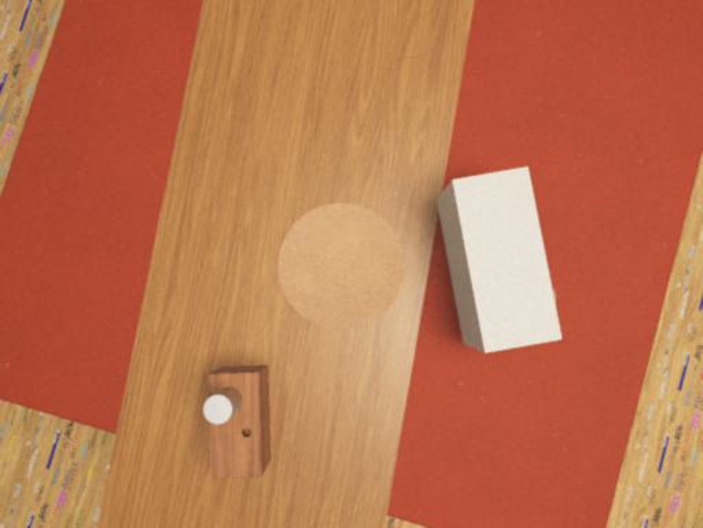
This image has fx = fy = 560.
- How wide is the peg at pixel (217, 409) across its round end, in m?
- 0.019 m
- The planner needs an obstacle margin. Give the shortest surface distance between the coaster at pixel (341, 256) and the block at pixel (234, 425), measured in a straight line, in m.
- 0.048 m
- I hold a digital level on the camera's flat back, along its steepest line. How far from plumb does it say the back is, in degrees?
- 86 deg
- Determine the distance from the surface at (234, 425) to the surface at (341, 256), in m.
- 0.153 m
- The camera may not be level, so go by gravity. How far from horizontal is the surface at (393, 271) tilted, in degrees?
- 0 deg
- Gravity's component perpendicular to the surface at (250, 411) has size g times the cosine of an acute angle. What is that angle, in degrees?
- 0 deg
